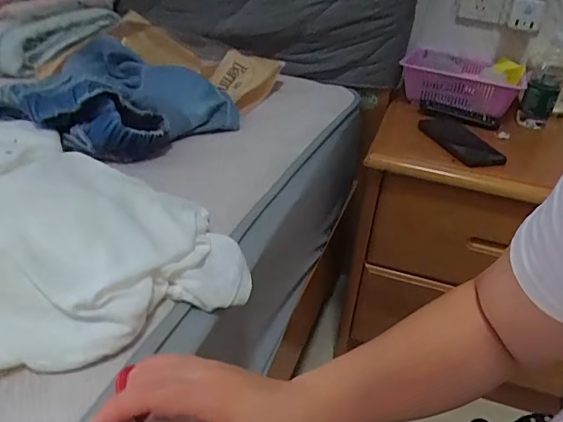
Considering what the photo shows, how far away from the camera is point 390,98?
100.5cm

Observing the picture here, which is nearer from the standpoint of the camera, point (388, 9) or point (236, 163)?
point (236, 163)

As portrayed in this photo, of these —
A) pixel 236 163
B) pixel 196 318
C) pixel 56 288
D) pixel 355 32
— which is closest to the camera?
pixel 56 288

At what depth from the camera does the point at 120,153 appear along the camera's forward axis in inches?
23.98

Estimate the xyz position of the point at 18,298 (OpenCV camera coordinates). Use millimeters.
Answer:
(-185, 62, 345)

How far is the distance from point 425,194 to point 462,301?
379mm

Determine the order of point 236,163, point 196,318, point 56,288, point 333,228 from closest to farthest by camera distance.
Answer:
point 56,288 < point 196,318 < point 236,163 < point 333,228

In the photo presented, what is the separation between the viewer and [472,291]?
1.300ft

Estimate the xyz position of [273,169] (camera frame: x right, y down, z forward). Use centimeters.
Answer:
(-1.1, -6.3, 70.8)

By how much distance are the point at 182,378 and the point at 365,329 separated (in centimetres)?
71.8

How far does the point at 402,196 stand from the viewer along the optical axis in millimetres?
746

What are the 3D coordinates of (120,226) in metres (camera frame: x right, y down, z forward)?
(-0.142, 0.014, 0.425)

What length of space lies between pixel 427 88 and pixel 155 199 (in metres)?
0.67

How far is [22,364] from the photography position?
0.33 m

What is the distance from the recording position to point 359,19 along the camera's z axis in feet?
3.30

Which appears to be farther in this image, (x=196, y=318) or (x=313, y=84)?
(x=313, y=84)

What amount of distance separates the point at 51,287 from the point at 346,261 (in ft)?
2.40

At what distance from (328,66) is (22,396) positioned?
36.07 inches

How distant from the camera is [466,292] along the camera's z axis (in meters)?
0.40

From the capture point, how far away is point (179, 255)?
1.392 ft

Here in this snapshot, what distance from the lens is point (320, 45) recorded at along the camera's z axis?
1.05 meters

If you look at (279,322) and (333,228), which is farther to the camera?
(333,228)

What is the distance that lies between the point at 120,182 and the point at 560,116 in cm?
92.3
